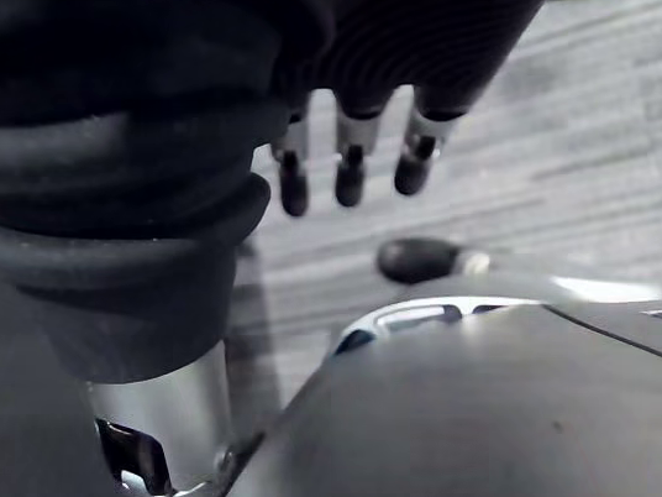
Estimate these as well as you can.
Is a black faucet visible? nope
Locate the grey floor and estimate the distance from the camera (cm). <628, 162>, 46.2 centimetres
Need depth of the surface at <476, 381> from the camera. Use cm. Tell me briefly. That's 9.6 centimetres.
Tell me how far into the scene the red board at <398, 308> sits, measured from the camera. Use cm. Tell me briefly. This image doesn't seem to have a red board in it.
